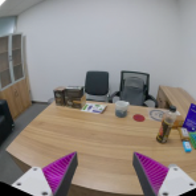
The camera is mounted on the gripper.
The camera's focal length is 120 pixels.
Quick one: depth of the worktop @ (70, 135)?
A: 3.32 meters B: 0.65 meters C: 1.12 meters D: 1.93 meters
B
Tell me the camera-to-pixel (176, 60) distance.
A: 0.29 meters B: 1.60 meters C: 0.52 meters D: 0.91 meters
B
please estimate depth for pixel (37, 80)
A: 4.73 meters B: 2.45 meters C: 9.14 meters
B
